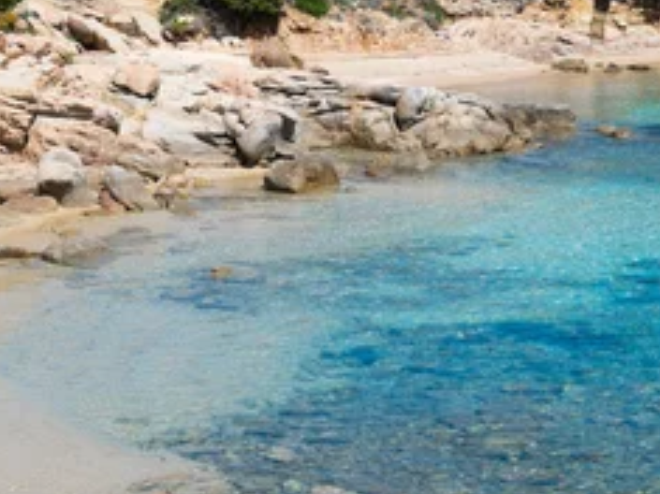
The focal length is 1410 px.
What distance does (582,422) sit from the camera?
38.0ft

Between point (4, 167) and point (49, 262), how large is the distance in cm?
594

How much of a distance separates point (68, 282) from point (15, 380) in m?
3.74

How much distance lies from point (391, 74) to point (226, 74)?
29.1 feet

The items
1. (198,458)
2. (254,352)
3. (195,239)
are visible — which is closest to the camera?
(198,458)

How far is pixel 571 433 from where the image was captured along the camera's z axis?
37.0 feet

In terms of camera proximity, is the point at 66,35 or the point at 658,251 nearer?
the point at 658,251

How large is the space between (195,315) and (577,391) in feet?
13.6

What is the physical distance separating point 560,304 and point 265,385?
4.51m

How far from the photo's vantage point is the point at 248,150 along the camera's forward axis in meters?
24.4

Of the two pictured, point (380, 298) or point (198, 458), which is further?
point (380, 298)

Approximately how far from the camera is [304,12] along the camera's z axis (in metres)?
39.4

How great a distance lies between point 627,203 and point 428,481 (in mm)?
12616

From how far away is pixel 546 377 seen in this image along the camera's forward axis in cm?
1284

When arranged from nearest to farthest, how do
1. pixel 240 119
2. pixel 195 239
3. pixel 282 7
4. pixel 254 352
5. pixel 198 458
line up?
pixel 198 458
pixel 254 352
pixel 195 239
pixel 240 119
pixel 282 7

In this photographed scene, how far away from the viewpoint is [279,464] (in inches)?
409

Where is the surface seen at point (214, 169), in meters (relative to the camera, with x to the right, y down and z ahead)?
(-1.97, -1.32, 24.12)

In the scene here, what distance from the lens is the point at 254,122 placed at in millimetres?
24816

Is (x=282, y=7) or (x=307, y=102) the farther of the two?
(x=282, y=7)

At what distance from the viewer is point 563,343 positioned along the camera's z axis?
13995 millimetres

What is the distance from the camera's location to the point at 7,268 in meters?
16.3

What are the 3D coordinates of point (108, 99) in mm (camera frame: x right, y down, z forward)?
(-3863, -2572, 24356)

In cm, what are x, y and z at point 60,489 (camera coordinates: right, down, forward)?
(-187, 169, 974)
